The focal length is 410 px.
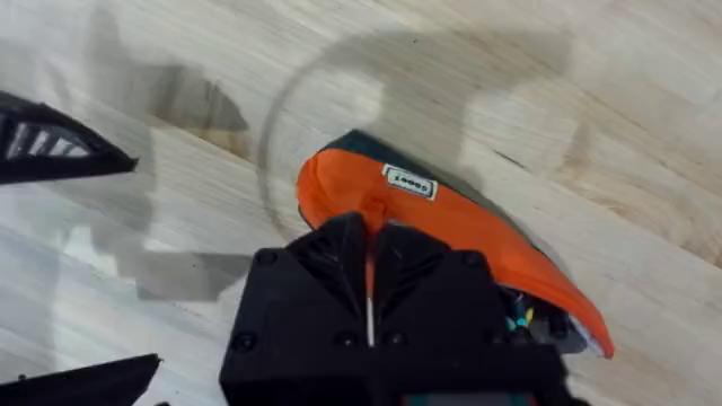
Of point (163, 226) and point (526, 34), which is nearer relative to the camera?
point (526, 34)

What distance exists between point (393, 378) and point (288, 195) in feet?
0.765

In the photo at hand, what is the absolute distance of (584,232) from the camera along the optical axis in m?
0.316

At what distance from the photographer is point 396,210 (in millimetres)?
240

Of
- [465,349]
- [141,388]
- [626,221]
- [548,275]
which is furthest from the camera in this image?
[626,221]

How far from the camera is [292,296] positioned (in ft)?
0.399

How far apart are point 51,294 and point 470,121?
0.364 m

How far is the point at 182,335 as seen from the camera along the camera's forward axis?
0.347 meters

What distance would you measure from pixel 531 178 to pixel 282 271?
233mm

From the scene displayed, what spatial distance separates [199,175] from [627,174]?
0.319m

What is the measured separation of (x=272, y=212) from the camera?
31.8cm

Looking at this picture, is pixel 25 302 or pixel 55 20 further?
pixel 25 302

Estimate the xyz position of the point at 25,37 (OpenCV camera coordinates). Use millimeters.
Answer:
(-240, -112, 290)

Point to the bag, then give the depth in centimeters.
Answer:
(452, 224), 24.5 centimeters

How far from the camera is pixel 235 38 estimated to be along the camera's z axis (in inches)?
11.30

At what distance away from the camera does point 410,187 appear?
0.866 ft

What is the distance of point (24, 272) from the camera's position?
0.335 m

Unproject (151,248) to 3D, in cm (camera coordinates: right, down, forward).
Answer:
(-17.0, 4.1, 32.7)
